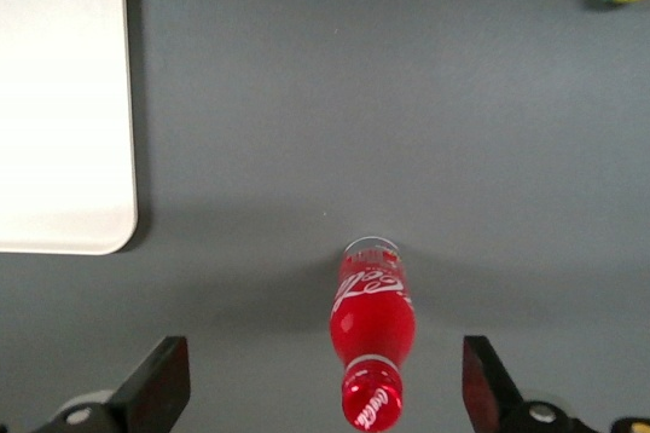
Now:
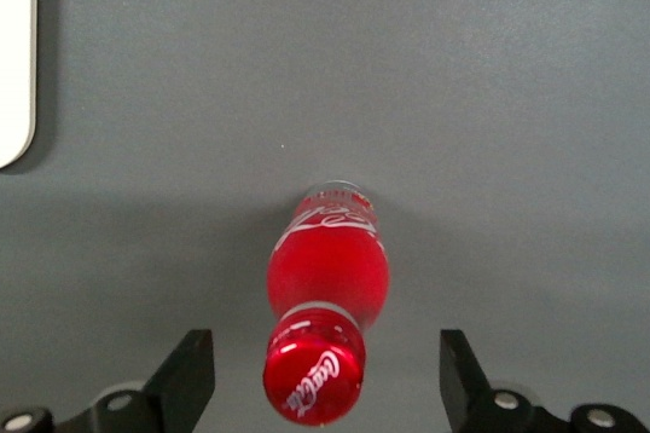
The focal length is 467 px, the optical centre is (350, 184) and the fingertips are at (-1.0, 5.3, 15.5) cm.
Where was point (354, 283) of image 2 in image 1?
[391, 336]
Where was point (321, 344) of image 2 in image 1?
[375, 384]
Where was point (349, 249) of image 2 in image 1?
[386, 310]
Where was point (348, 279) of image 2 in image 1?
[387, 334]
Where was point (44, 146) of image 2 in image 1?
[145, 229]
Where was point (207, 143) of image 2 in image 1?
[266, 216]
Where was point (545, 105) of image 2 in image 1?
[530, 163]
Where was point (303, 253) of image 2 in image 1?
[355, 317]
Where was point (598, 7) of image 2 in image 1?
[564, 84]
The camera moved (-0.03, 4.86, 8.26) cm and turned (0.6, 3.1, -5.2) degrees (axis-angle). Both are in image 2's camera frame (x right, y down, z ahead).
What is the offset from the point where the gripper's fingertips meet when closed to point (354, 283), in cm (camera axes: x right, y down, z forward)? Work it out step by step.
Same point in image 1: (391, 336)
Lens distortion: small
Corrected for the turn = (391, 336) rotated by (-0.6, -3.1, 5.2) degrees = (352, 343)
Disparity in y = 343 - 283 = 60 px
Pixels from centre = 343 - 184 = 159 px
Depth = (focal length · move down - pixels from centre · move ahead) / disparity = (467 · 4.86 - 159 · 8.26) / 60 = (2269.62 - 1313.34) / 60 = 956.28 / 60 = 15.9 cm
Right of the camera = (x - centre x) · depth / focal length = (354 - 350) · 15.9 / 467 = 0.1 cm
Down from the camera = (y - centre y) · depth / focal length = (283 - 184) · 15.9 / 467 = 3.4 cm
Offset = (right, down, depth) - fingertips = (0.1, 3.4, 15.9) - (-1.0, 5.3, 15.5) = (1.1, -1.9, 0.4) cm
Between the fingers? no
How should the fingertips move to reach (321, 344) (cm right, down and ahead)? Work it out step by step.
Same point in image 1: (375, 384)
Lens distortion: small
Corrected for the turn = (375, 384) rotated by (-0.6, -3.1, 5.2) degrees = (331, 390)
Disparity in y = 390 - 344 = 46 px
Pixels from centre = 390 - 184 = 206 px
Depth = (focal length · move down - pixels from centre · move ahead) / disparity = (467 · 4.86 - 206 · 8.26) / 46 = (2269.62 - 1701.56) / 46 = 568.06 / 46 = 12.3 cm
Right of the camera = (x - centre x) · depth / focal length = (321 - 350) · 12.3 / 467 = -0.8 cm
Down from the camera = (y - centre y) · depth / focal length = (344 - 184) · 12.3 / 467 = 4.2 cm
Offset = (right, down, depth) - fingertips = (-0.8, 4.2, 12.3) - (-1.0, 5.3, 15.5) = (0.2, -1.1, -3.2) cm
Between the fingers? maybe
